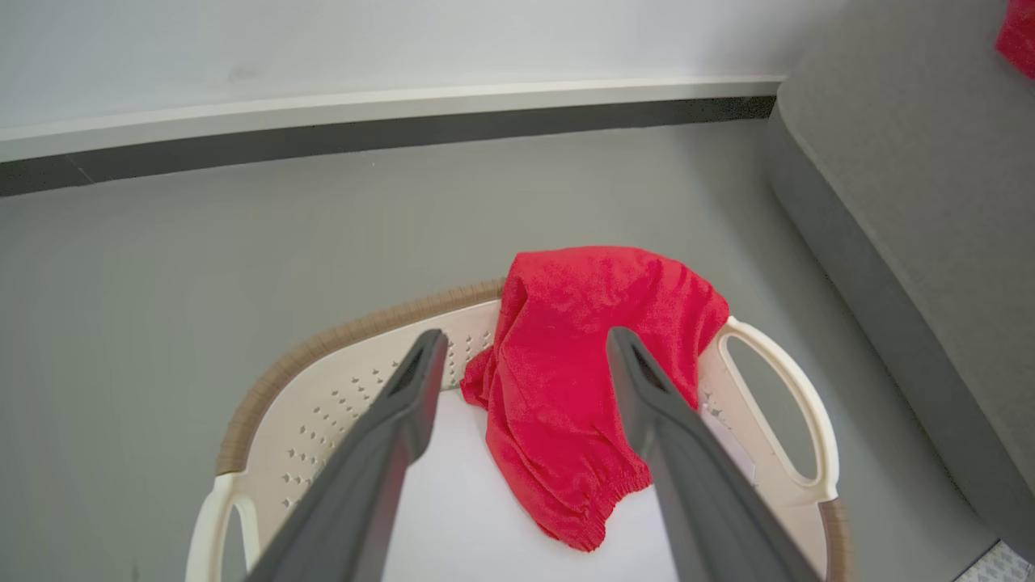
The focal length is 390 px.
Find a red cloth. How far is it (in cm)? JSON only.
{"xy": [587, 289], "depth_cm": 22.7}
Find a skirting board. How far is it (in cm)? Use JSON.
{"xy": [479, 102], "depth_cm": 44.6}
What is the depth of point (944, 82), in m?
0.290
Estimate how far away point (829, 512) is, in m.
0.203
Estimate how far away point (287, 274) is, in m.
0.381
